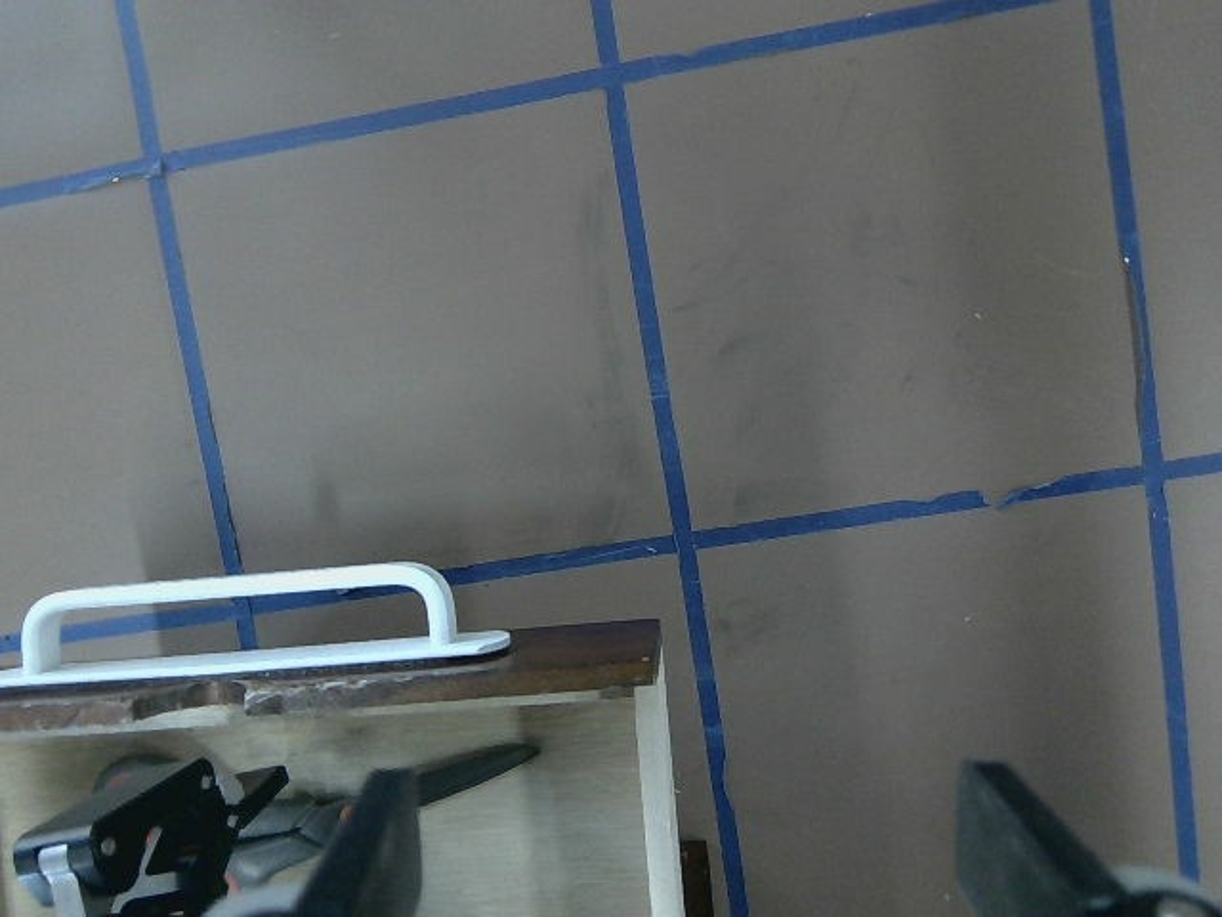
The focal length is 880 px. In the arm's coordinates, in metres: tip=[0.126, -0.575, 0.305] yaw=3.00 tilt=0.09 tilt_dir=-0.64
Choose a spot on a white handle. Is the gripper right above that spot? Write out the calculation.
White handle: pixel (44, 619)
Going straight down, the gripper lands at: (684, 538)
Gap right in the picture ≈ -0.244 m
Gap up in the picture ≈ -0.009 m
Picture right, in the arm's axes = (cos(yaw), sin(yaw)) = (cos(3.00), sin(3.00)) = (-0.990, 0.141)
Picture up, in the arm's axes = (-sin(yaw), cos(yaw)) = (-0.141, -0.990)
Move = gap right × picture right + gap up × picture up = -0.244 × (-0.990, 0.141) + (-0.009) × (-0.141, -0.990) = (0.243, -0.025) m
Goal = tip + move = (0.126, -0.575) + (0.243, -0.025) = (0.369, -0.600) m
Length of the move = √(0.243² + (-0.025)²) = 0.244 m
Lined up (within 0.02 m)? 0.244 ≥ 0.02, so no
